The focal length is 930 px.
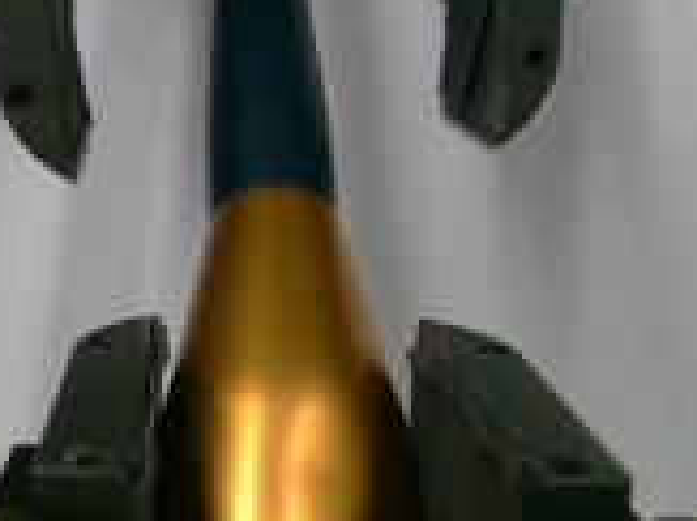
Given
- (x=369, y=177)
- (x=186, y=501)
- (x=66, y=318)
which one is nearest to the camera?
(x=186, y=501)

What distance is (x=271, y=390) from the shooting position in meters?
0.085

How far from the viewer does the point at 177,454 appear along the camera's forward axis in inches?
3.31

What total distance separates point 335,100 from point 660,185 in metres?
0.073

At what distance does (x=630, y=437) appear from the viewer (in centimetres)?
19.9

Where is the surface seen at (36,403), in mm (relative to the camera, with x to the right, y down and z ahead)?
(-64, 29, 181)

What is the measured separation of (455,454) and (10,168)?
146mm

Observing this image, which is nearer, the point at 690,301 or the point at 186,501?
the point at 186,501

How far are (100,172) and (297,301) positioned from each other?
4.72 inches

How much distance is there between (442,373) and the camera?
0.091 metres

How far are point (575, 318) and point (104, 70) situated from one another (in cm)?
11.6

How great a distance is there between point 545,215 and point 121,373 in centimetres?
14.3

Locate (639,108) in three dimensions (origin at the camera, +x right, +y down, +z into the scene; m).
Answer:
(0.063, -0.033, 0.223)

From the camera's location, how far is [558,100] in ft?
0.724

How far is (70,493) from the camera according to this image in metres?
0.065

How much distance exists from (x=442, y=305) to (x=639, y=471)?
52mm

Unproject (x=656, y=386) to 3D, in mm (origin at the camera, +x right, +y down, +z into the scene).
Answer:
(63, 27, 204)

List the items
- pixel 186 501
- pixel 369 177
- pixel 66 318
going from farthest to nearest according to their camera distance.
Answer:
pixel 369 177 > pixel 66 318 > pixel 186 501

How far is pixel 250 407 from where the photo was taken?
84mm

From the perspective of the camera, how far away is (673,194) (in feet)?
0.715

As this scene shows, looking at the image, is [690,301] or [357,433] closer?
[357,433]

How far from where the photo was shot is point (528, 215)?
21.1 cm
